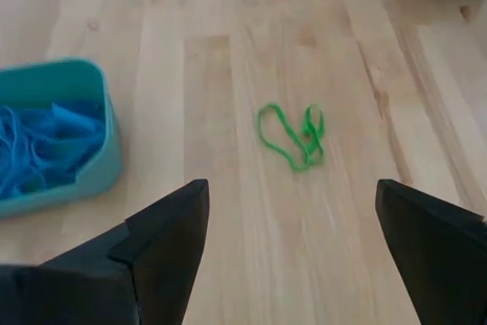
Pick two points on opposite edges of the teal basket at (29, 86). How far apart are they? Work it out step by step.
Physical size ≈ 11.1 cm
Edge pixels: (5, 68), (28, 210)
Size in the image = √((28 − 5)² + (210 − 68)²) = 144 px
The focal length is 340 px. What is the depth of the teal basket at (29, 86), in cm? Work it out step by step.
Distance = focal length × physical size ÷ size in the image = 340 × 11.1 ÷ 144 = 26.2 cm
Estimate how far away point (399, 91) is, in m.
0.343
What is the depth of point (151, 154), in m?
0.294
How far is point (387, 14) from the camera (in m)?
0.399
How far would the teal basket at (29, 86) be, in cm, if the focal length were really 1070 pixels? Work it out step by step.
Distance = focal length × physical size ÷ size in the image = 1070 × 11.1 ÷ 144 = 82.5 cm
